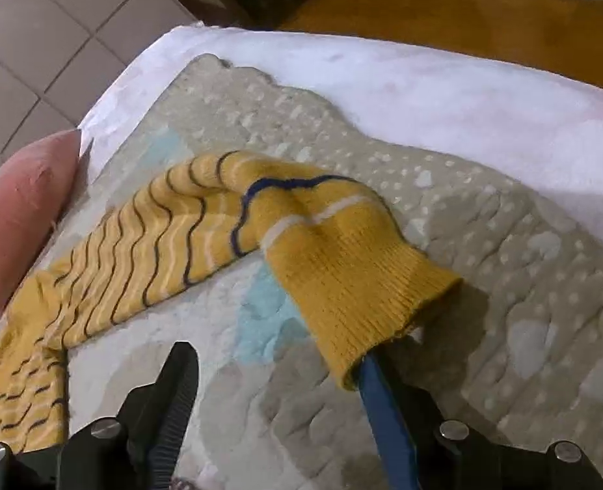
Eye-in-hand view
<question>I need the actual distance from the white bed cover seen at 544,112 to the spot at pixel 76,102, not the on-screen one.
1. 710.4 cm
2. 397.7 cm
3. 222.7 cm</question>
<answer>3</answer>
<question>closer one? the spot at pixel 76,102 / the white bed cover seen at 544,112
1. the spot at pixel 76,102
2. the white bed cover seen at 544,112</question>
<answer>2</answer>
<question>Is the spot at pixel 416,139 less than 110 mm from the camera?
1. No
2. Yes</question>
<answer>1</answer>
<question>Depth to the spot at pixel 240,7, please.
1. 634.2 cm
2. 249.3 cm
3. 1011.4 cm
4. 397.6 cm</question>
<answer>2</answer>
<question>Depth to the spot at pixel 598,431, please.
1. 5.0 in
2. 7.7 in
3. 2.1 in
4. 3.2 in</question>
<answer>4</answer>
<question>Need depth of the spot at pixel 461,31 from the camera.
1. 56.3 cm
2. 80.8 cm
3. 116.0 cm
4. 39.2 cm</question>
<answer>3</answer>
